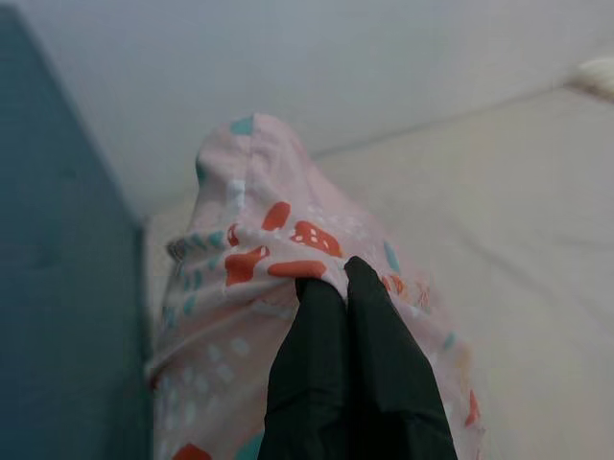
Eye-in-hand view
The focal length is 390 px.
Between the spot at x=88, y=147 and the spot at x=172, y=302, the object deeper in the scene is the spot at x=88, y=147.
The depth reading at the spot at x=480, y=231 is 728 millimeters.
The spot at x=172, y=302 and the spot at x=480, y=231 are 697 millimeters apart.
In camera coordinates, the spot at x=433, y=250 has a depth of 709 millimeters.
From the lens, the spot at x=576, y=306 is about 583 millimeters away.
